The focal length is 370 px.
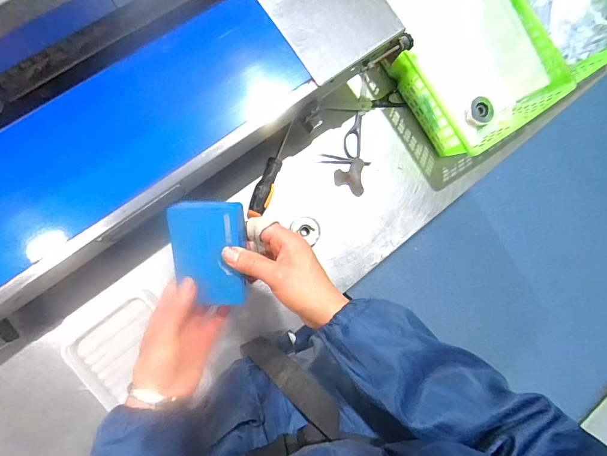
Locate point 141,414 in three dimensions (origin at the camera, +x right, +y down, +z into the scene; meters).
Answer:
(-0.147, 0.169, 0.333)

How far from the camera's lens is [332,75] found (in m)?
0.465

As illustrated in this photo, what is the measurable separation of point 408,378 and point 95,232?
0.350 m

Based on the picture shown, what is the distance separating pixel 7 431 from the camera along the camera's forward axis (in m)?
0.505

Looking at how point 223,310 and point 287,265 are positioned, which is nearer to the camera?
point 287,265

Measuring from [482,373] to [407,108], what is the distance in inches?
17.77

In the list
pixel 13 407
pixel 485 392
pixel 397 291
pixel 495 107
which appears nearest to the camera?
pixel 485 392

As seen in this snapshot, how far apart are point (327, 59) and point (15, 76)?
1.147 ft

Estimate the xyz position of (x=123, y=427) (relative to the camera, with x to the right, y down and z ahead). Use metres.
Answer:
(-0.156, 0.173, 0.319)

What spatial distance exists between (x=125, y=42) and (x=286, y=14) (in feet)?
0.656

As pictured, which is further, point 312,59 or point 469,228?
point 469,228

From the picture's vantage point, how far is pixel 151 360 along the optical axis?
345mm

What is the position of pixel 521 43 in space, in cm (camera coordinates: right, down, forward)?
(35.5, -30.1, 59.8)

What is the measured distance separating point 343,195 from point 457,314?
3.387 feet

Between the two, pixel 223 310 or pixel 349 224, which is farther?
pixel 349 224

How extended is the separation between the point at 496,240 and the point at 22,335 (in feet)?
4.548

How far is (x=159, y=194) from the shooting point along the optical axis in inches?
16.51

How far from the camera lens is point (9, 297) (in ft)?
1.284

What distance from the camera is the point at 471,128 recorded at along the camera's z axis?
2.075 feet

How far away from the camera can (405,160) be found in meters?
0.628

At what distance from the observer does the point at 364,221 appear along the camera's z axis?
0.606 meters

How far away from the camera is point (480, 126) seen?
628mm

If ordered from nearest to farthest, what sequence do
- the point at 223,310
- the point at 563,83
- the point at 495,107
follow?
the point at 223,310
the point at 563,83
the point at 495,107
